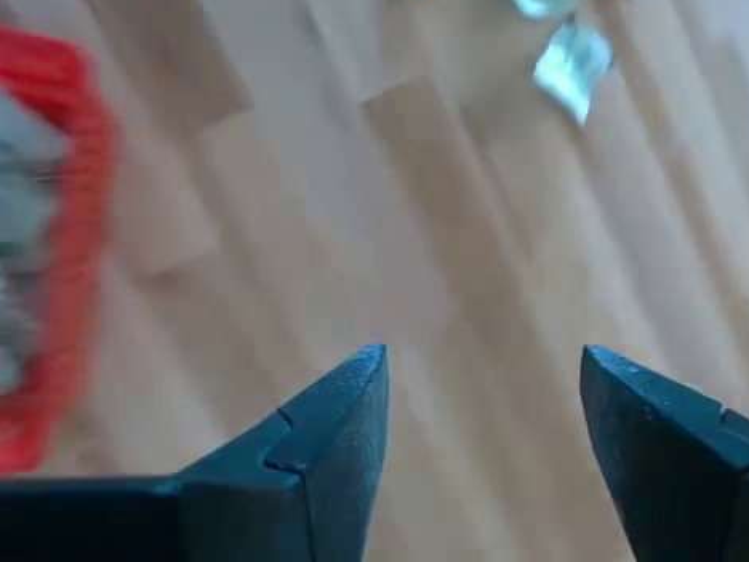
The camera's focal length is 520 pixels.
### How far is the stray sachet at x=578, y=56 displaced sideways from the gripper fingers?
The horizontal offset in the image from the tool tip to the stray sachet at x=578, y=56 is 6 cm to the right.

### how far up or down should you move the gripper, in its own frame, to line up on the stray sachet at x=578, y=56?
The TCP, moving up or down in the tool frame to center on the stray sachet at x=578, y=56, needs to go 7 cm up.

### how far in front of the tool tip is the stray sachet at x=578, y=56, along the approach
For the fingertips to be even with the stray sachet at x=578, y=56, the arm must advance 20 cm.

